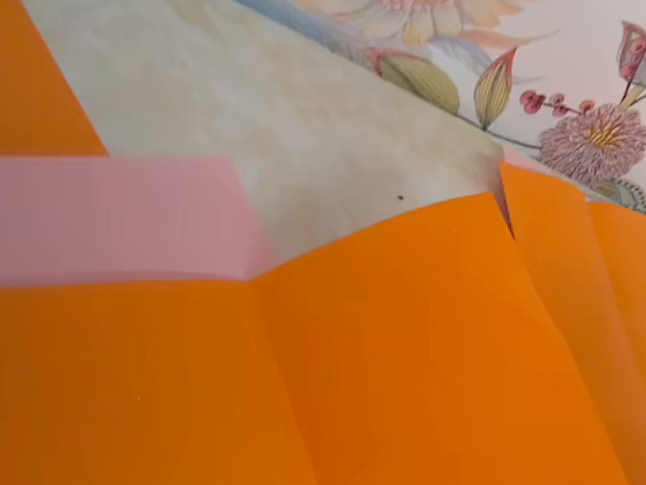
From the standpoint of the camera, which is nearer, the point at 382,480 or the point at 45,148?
the point at 382,480

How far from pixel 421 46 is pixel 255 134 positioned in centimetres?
12.2

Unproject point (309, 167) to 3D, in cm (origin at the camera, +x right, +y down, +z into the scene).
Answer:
(-0.3, -3.2, 33.5)

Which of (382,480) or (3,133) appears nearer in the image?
(382,480)

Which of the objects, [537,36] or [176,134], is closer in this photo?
[176,134]

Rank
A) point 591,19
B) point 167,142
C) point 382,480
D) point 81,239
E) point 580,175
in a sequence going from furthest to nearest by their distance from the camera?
point 580,175 > point 591,19 > point 167,142 > point 81,239 > point 382,480

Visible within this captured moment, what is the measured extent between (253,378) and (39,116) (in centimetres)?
11.1

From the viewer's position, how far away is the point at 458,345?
0.240m

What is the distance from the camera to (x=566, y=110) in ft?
1.401

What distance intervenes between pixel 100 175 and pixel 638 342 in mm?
315

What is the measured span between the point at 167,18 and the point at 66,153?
9.2 cm

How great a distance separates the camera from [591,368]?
13.86 inches

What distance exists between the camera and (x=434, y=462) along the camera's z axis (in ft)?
0.756

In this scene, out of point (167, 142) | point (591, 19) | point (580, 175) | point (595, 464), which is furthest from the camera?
point (580, 175)

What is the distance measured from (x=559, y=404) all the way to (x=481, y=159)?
0.226 meters

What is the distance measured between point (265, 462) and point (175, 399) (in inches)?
1.42

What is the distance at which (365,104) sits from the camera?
1.254ft

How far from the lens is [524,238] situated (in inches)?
14.73

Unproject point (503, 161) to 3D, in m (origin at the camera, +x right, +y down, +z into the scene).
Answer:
(0.110, -0.048, 0.395)

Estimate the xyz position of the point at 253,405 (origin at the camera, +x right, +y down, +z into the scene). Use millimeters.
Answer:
(-24, 57, 255)

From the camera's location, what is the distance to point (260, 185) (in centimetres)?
31.4

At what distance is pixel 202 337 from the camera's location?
0.260 m

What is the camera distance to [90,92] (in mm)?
297
